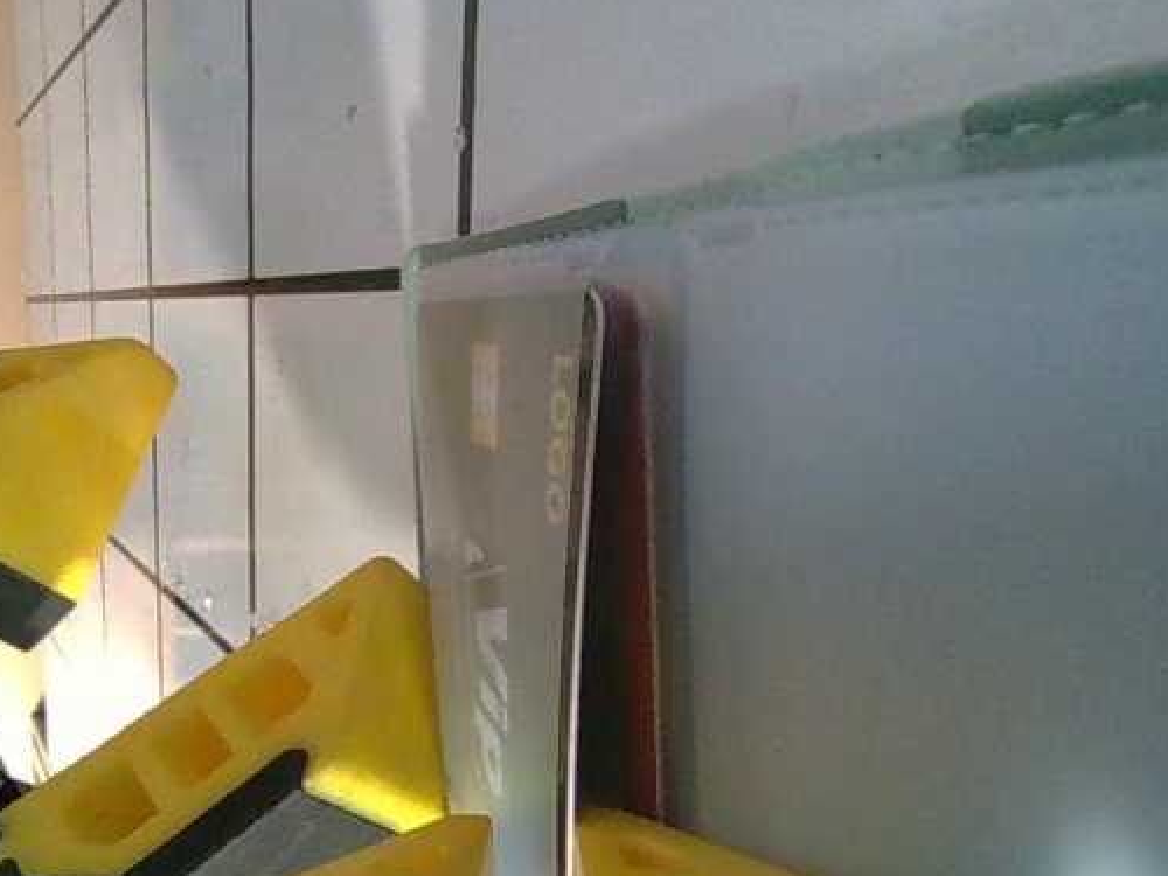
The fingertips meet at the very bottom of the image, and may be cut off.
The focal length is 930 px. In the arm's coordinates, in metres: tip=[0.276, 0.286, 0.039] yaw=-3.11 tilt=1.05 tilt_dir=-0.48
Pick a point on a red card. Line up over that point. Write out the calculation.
Red card: pixel (629, 557)
Spot straight below the gripper: (664, 821)
Error right in the image ~ -0.003 m
Error up in the image ~ 0.029 m
Image right, in the arm's axes = (cos(yaw), sin(yaw)) = (cos(-3.11), sin(-3.11)) = (-1.000, -0.032)
Image up, in the arm's axes = (-sin(yaw), cos(yaw)) = (0.032, -1.000)
Move = error right * image right + error up * image up = -0.003 * (-1.000, -0.032) + 0.029 * (0.032, -1.000) = (0.004, -0.029) m
Target = tip + move = (0.276, 0.286) + (0.004, -0.029) = (0.280, 0.257) m
Distance to move = sqrt(0.004**2 + (-0.029)**2) = 0.029 m
Lined up already (within 0.02 m)? 0.029 >= 0.02, so no
